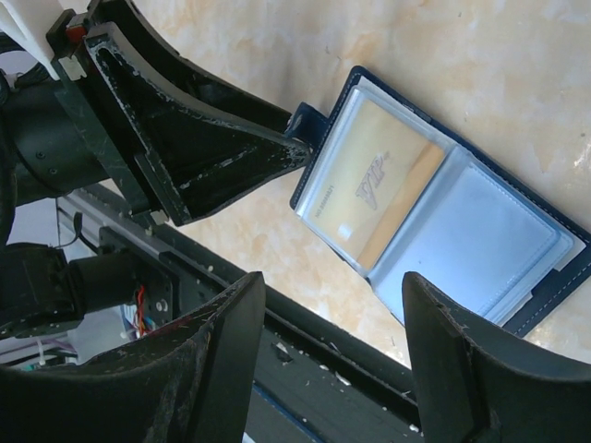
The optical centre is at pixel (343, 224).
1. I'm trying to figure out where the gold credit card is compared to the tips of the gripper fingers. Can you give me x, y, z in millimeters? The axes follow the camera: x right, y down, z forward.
[28, -56, 67]
